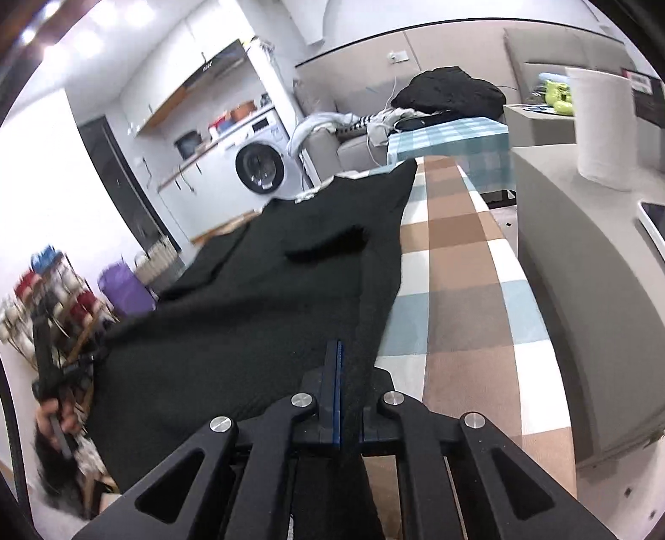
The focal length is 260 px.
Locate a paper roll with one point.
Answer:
[604,127]

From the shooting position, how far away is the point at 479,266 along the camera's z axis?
0.749 ft

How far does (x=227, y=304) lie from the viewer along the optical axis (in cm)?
31.7

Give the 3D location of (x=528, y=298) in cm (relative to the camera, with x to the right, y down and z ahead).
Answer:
(16.6, 2.1, 17.4)

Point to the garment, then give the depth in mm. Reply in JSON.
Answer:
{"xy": [255, 306], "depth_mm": 306}

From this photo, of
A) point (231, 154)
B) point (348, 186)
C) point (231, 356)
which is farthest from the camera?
point (231, 154)

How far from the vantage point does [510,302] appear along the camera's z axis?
180mm

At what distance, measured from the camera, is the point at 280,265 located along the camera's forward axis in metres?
0.378

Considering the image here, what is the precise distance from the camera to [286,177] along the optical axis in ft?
7.988

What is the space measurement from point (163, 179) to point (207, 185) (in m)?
1.019

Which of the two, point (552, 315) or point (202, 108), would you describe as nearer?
point (552, 315)

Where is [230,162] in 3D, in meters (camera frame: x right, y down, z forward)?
(-1.093, -1.151, 2.466)

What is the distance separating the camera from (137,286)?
1515 mm

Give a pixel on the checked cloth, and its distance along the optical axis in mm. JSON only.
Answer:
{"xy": [459, 289], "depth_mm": 219}

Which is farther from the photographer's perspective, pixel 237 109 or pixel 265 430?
pixel 237 109

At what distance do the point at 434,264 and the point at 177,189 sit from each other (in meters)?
3.544

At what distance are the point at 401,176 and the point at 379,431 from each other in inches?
18.48

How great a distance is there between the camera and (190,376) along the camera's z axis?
24.5cm

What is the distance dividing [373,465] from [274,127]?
2.519m

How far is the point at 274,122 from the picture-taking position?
6.846 ft

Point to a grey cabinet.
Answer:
(587, 267)
